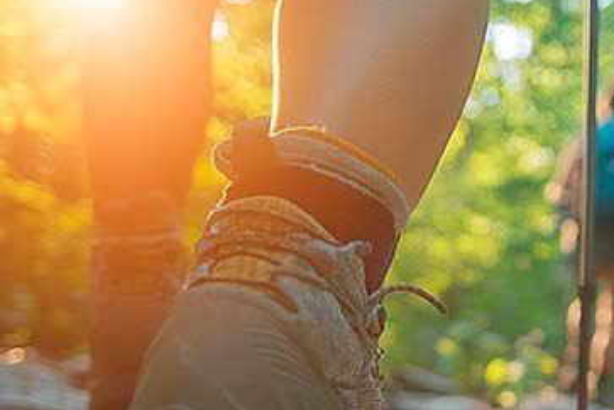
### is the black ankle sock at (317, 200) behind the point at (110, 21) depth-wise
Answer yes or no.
No.

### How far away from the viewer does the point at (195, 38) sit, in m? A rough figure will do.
0.84 metres.

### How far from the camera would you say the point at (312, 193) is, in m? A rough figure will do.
0.57 metres.

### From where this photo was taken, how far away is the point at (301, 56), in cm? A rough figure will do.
61 centimetres.

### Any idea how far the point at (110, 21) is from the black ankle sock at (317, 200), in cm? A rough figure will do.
32 centimetres.

